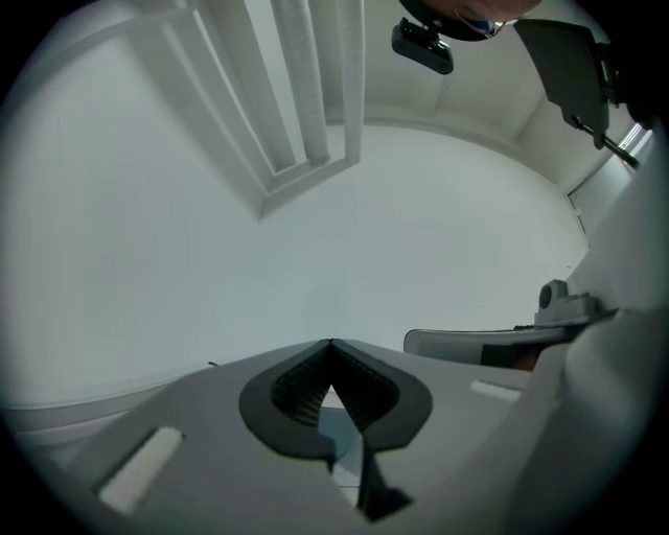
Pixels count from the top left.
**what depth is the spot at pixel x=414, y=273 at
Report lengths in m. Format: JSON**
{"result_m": 0.624}

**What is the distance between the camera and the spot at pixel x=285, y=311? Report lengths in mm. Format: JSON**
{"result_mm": 613}

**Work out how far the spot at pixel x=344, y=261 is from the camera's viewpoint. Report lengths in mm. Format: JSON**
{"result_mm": 665}

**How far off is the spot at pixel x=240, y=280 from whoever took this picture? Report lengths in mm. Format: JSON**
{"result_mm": 632}

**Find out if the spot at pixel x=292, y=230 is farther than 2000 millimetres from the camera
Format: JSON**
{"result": false}

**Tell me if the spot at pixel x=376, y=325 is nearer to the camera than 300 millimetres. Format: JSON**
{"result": false}

